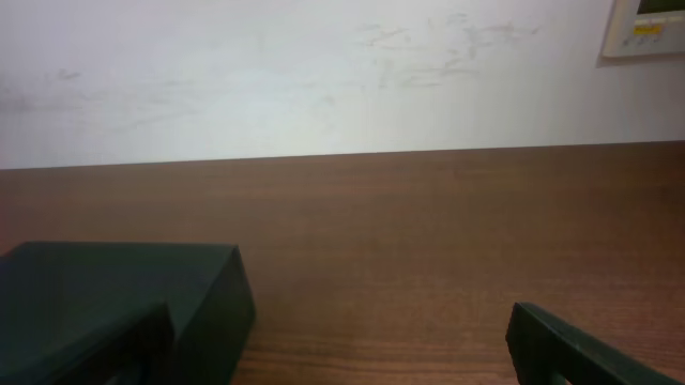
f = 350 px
Q: What is the distance between the camera and pixel (419, 37)? Reply in plain English.
A: Roughly 54.1 cm from the viewpoint.
Q: Need the camera-distance difference: pixel (255, 134) minus pixel (604, 337). Reply in plain English.
A: Pixel (255, 134) is farther by 35.5 cm.
Q: Camera-to-pixel (20, 268) range? Reply in plain English.
A: Close to 28.1 cm.
Q: Range to pixel (227, 176)? Reply in plain English.
A: Estimated at 60.3 cm.
Q: Estimate the distance that separates pixel (255, 134) and pixel (474, 151). Reply in plain English.
A: Looks like 39.8 cm.
Q: From pixel (541, 125), how far is pixel (419, 37)? Reply in plain English.
A: Roughly 25.9 cm.
